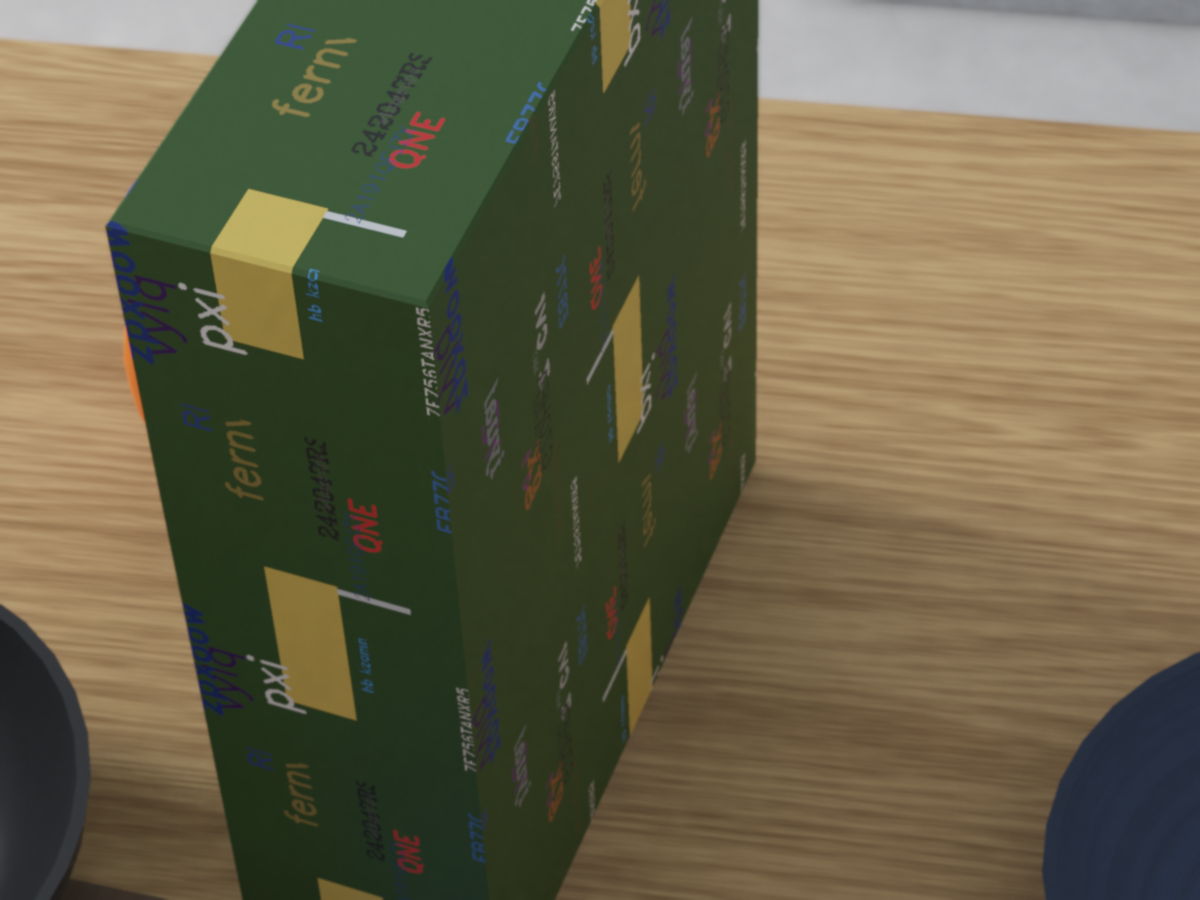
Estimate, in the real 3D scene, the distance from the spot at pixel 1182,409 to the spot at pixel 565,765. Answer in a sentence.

The segment joining the spot at pixel 1182,409 and the spot at pixel 565,765 has a length of 205 mm.

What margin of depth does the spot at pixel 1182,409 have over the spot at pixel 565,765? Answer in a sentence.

Relative to the camera, the spot at pixel 1182,409 is deeper than the spot at pixel 565,765 by 113 mm.

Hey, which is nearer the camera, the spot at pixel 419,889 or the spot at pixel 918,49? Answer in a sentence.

Comparing the spot at pixel 419,889 and the spot at pixel 918,49, the smaller distance from the camera belongs to the spot at pixel 419,889.

